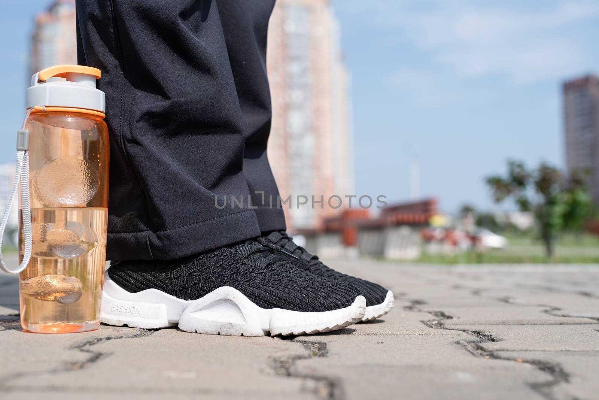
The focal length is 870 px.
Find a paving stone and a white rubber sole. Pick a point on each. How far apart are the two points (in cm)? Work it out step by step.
Paving stone: pixel (399, 324), depth: about 98.2 cm
White rubber sole: pixel (217, 314), depth: about 89.4 cm
Difference in the image plane: about 19.8 cm
Depth difference = 98.2 - 89.4 = 8.8 cm
Total distance = sqrt(difference in the image plane^2 + depth difference^2) = sqrt(19.8^2 + 8.8^2) = 21.7 cm
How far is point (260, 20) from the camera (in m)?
1.093
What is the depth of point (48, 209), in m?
0.871
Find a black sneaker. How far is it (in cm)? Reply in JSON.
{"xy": [229, 294], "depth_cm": 89.4}
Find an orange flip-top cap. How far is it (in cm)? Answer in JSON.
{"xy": [67, 70], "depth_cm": 88.1}
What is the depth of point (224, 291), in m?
0.896
